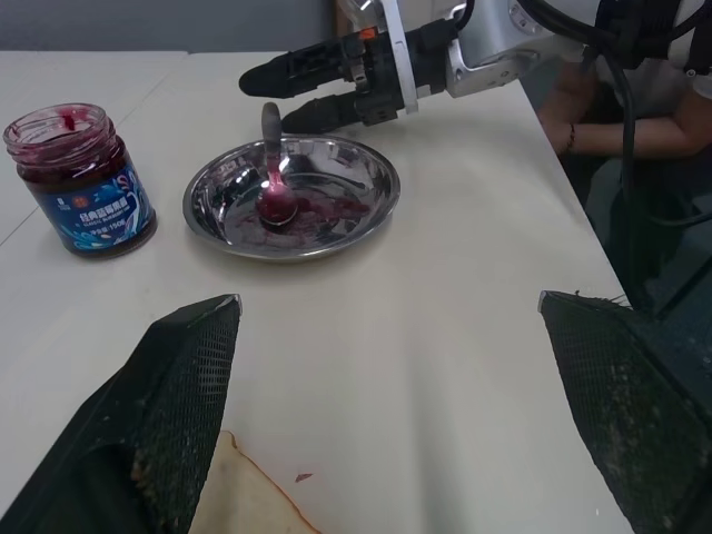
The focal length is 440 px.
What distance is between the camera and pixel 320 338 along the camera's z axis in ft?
0.746

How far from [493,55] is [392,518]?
0.913 ft

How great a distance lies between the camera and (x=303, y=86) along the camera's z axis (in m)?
0.316

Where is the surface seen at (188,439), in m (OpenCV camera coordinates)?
(-0.027, 0.028, 0.072)

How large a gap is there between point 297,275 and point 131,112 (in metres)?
0.296

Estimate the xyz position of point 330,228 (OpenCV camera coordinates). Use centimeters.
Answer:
(-1.6, -2.7, 29.1)

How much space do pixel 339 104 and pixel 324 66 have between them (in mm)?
42

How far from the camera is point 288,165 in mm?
328

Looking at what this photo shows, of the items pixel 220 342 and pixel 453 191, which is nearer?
pixel 220 342

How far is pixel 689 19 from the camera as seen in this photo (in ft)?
0.792

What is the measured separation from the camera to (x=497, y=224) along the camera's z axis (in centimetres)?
29.5

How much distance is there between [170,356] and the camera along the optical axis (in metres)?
0.069

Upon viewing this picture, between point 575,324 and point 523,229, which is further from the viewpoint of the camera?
point 523,229

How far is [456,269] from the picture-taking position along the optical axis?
26.3cm

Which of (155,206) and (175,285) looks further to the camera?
(155,206)

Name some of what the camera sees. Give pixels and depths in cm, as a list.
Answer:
- spoon [270,166]: 30.5 cm
- round steel dish [367,210]: 29.4 cm

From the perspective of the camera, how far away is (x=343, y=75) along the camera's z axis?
31.3 centimetres

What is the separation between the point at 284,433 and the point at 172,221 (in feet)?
0.589
